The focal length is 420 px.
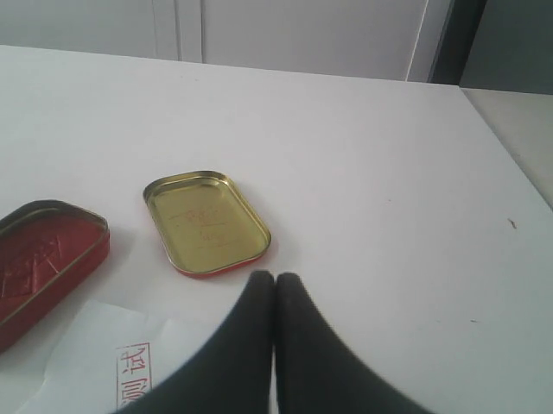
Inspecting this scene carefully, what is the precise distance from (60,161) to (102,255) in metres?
0.174

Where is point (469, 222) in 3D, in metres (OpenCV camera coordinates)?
(0.191, 0.033, 0.421)

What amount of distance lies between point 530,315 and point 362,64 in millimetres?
577

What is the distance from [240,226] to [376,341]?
0.513 feet

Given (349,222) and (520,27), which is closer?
(349,222)

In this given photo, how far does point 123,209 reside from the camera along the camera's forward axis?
1.351 ft

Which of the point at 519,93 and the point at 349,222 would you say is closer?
the point at 349,222

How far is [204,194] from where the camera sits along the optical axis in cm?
43.3

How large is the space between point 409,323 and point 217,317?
14.3 centimetres

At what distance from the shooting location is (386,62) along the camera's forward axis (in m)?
0.799

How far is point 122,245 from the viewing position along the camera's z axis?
372 mm

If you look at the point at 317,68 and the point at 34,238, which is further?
the point at 317,68

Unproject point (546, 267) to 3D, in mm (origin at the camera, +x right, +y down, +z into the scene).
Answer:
(236, 70, 375)

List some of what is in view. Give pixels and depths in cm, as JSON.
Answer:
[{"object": "white paper", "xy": [87, 354], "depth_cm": 28.8}, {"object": "small red imprint", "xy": [132, 375], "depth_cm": 27.6}, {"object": "open red ink-pad tin", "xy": [43, 260], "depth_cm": 33.6}]

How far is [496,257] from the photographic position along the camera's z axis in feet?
1.255

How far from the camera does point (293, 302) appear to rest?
3.66 inches

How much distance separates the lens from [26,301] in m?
0.287

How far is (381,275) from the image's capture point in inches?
14.11
